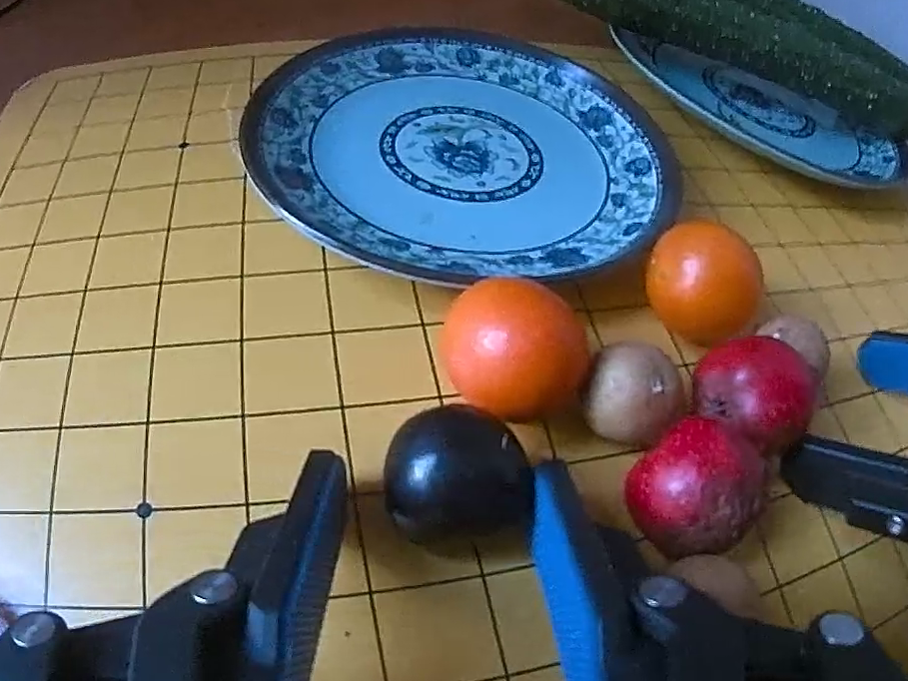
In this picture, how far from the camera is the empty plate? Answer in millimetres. 174 millimeters.
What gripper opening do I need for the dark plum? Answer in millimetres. 28 millimeters.
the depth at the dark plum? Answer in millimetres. 107 millimeters.
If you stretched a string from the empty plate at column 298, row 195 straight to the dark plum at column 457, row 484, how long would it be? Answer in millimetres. 104 millimeters.
